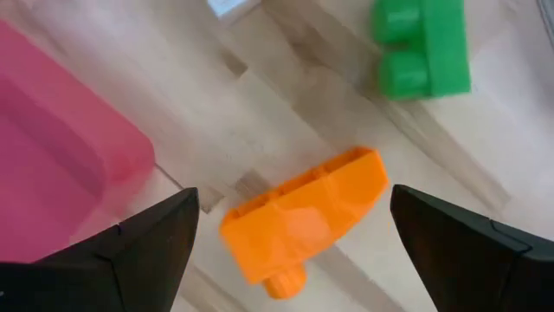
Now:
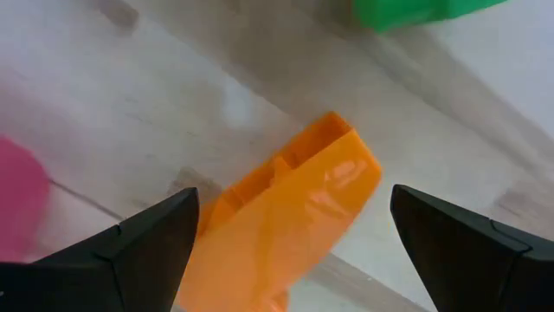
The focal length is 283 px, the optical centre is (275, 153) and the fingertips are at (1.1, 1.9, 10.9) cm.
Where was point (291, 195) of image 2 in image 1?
[323, 190]
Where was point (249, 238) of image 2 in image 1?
[283, 219]
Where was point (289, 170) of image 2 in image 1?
[325, 173]
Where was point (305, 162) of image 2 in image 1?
[337, 170]
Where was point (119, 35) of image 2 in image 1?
[231, 79]
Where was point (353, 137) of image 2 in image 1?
[374, 155]
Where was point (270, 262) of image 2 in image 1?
[294, 240]
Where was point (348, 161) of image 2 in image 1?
[366, 172]
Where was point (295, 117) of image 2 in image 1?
[332, 145]
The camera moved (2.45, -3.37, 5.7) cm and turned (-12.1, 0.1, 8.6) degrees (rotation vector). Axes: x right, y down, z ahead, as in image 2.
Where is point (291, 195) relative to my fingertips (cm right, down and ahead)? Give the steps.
Same point in image 1: (323, 190)
Lens distortion: small
Without the rotation = (323, 190) rotated by (12.1, -0.1, -8.6) degrees = (323, 123)
Parallax in y = 123 - 195 = -72 px
Pixels from centre = 123 - 153 = -30 px
Depth = (focal length * move down - pixels from centre * move ahead) / parallax = (283 * (-3.37) - (-30) * 5.7) / (-72) = (-953.71 - (-171)) / (-72) = -782.71 / (-72) = 10.9 cm
Right of the camera = (x - centre x) * depth / focal length = (291 - 275) * 10.9 / 283 = 0.6 cm
Down from the camera = (y - centre y) * depth / focal length = (195 - 153) * 10.9 / 283 = 1.6 cm
From the fingertips = (right, down, depth) - fingertips = (0.6, 1.6, 10.9) - (1.1, 1.9, 10.9) = (-0.5, -0.3, 0.0) cm
Would closing now pinch that exact spot? yes
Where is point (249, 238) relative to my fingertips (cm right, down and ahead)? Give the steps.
Same point in image 1: (283, 219)
Lens distortion: small
Without the rotation = (283, 219) rotated by (12.1, -0.1, -8.6) degrees = (287, 156)
Parallax in y = 156 - 238 = -82 px
Pixels from centre = 156 - 153 = 3 px
Depth = (focal length * move down - pixels from centre * move ahead) / parallax = (283 * (-3.37) - 3 * 5.7) / (-82) = (-953.71 - 17.1) / (-82) = -970.81 / (-82) = 11.8 cm
Right of the camera = (x - centre x) * depth / focal length = (249 - 275) * 11.8 / 283 = -1.1 cm
Down from the camera = (y - centre y) * depth / focal length = (238 - 153) * 11.8 / 283 = 3.5 cm
From the fingertips = (right, down, depth) - fingertips = (-1.1, 3.5, 11.8) - (1.1, 1.9, 10.9) = (-2.2, 1.6, 0.9) cm
Would closing now pinch that exact spot? no
